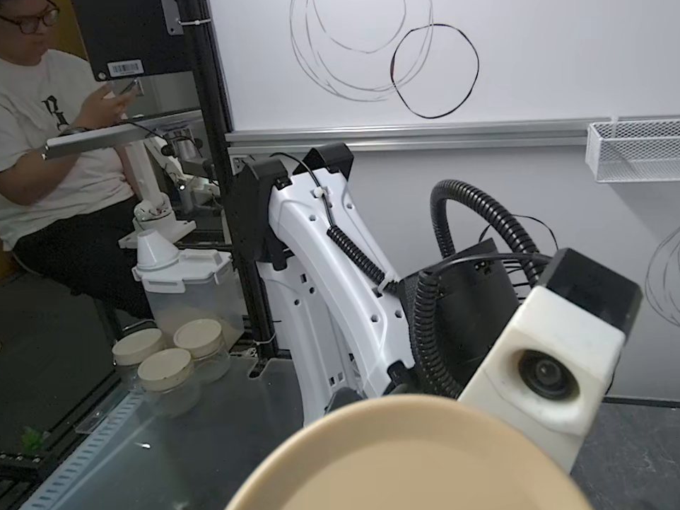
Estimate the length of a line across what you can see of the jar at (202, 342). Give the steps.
Real size ~ 10.8 cm
Endpoints: (190, 321), (222, 376)
Apparent size = sqrt((222 - 190)**2 + (376 - 321)**2) = 64 px
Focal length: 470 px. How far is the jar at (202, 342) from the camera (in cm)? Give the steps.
Distance = focal length * real size / apparent size = 470 * 10.8 / 64 = 79.3 cm
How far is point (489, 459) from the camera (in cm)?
8.9
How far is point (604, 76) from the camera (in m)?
0.624
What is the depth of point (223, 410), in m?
0.780
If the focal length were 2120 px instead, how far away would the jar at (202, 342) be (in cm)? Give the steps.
Distance = focal length * real size / apparent size = 2120 * 10.8 / 64 = 357.8 cm
